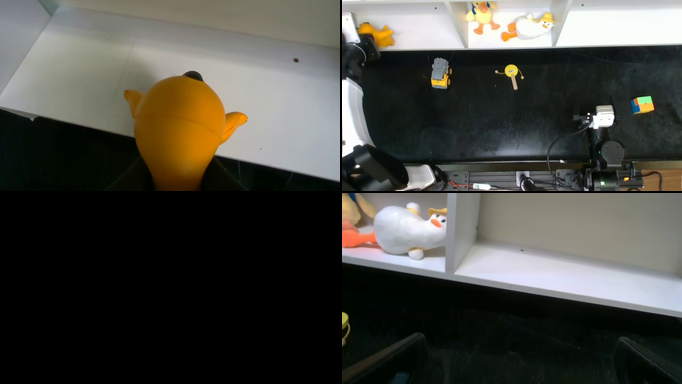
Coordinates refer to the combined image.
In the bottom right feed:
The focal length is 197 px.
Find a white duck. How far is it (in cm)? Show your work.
Location: (407, 228)
Edges: (388, 252), (396, 206)
Apparent span = √((396 - 388)² + (252 - 206)²) = 47 px
Actual span ≈ 7.4 cm
Distance = focal length × actual span / apparent span = 197 × 7.4 / 47 = 31.0 cm
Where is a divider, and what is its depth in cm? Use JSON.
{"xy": [461, 222], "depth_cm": 30.4}
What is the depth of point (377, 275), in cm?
43.1
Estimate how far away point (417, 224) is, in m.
0.30
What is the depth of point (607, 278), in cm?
40.3
